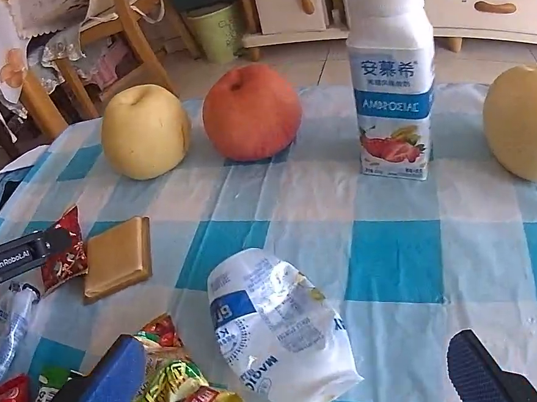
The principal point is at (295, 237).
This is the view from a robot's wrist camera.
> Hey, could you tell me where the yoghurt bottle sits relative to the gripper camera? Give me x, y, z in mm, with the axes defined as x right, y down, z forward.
(52, -86, 192)
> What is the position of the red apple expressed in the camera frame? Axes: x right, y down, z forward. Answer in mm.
(-34, -84, 254)
